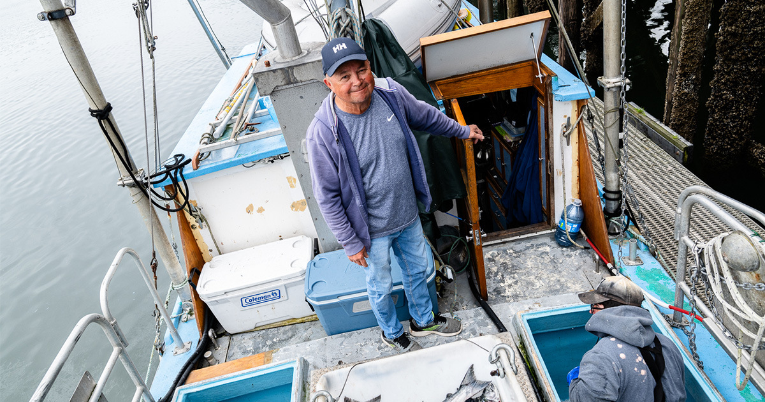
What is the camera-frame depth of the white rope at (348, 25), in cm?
308.2
